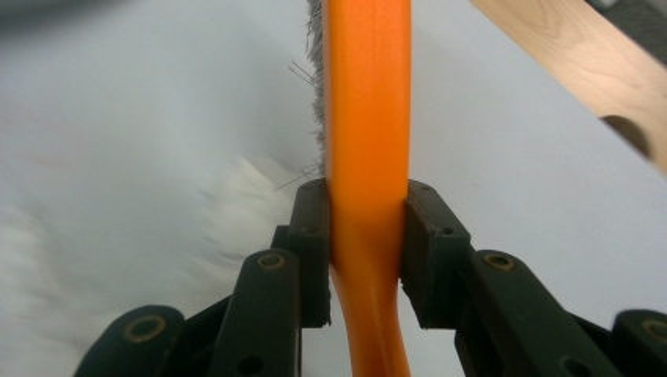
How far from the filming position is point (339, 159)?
0.297 ft

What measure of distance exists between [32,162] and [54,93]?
45mm

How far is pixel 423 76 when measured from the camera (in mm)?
228

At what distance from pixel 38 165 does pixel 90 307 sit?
0.292 ft

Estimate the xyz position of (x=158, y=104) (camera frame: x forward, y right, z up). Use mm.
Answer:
(211, -108, 52)

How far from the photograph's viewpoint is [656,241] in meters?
0.214

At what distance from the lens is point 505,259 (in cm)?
7.2

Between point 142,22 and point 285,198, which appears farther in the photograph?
point 142,22

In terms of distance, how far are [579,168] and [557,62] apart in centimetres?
10.1

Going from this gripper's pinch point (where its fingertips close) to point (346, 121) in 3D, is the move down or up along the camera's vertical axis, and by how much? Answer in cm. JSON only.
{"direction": "up", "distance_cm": 2.4}

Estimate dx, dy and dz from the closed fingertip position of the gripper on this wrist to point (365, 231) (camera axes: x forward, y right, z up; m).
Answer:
(-0.020, 0.000, -0.005)

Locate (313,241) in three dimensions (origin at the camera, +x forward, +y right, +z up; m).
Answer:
(0.076, -0.004, -0.012)

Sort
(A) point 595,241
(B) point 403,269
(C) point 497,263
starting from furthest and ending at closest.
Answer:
(A) point 595,241 → (B) point 403,269 → (C) point 497,263

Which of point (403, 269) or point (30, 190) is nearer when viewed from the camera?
point (403, 269)

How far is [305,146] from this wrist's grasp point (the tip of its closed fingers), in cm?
10.5

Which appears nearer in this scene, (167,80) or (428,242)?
(428,242)

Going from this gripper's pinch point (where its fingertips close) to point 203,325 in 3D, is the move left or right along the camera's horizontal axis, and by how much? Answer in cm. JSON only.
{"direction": "left", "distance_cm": 3.4}

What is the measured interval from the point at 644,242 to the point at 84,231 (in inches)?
13.19

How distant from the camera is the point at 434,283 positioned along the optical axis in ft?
0.252

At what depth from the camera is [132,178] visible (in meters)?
0.199

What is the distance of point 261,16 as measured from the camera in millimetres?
230

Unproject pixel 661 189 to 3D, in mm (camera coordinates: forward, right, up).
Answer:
(223, 216, -1)

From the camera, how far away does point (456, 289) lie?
7.7 cm

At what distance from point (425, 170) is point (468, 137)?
1.49 inches

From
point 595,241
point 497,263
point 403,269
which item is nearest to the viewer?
point 497,263

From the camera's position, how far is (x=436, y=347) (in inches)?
7.33

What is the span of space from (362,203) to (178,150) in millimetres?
153
